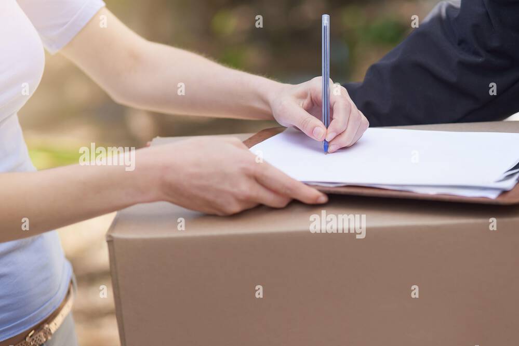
The real-world length of the pen @ (x=325, y=73) comes to approximately 14.2 cm.
Between the clipboard @ (x=503, y=199) and the pen @ (x=325, y=73), the greater distance from the camera belongs to the pen.
A grasp on the pen @ (x=325, y=73) requires a jaw opening of about 0.7 cm.
